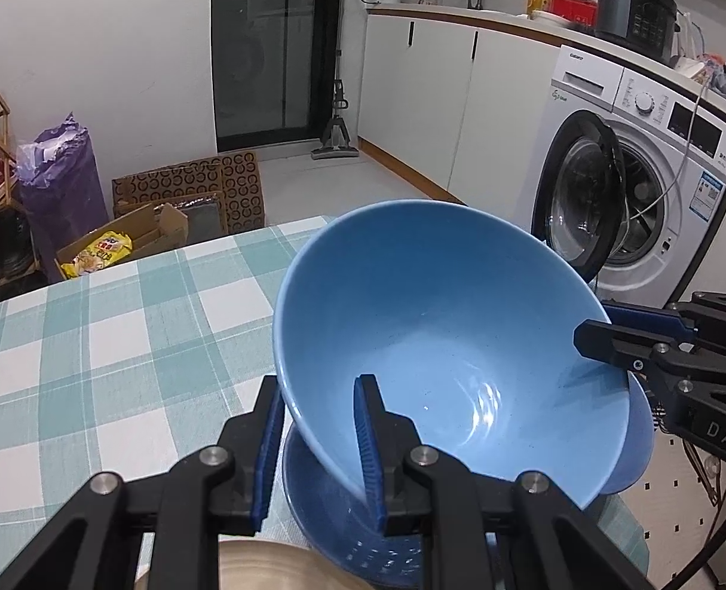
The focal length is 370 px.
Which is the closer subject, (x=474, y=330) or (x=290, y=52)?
(x=474, y=330)

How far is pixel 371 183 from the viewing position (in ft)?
5.730

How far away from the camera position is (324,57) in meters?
1.624

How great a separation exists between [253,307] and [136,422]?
193 millimetres

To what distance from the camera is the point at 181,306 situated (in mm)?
406

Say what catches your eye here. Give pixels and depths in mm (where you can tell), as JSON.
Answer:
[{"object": "light blue bowl", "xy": [449, 335], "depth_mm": 222}, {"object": "checked table", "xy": [96, 347], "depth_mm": 338}, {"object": "darker blue bowl", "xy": [354, 526]}]

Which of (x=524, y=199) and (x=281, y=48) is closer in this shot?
(x=524, y=199)

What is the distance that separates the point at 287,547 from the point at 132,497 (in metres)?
0.191

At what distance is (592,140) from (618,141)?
0.467ft

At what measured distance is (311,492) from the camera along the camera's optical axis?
0.206 m

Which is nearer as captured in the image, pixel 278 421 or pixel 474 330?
pixel 278 421

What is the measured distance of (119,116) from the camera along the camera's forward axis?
2.672ft

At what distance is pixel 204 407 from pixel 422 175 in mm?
1591

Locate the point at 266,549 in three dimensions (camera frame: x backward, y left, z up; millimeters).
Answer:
(-202, 61, -176)

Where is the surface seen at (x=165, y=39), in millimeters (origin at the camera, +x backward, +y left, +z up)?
(-749, 541, 739)

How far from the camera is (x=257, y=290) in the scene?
447 millimetres

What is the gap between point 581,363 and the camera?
170mm

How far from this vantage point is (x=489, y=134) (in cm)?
125.4
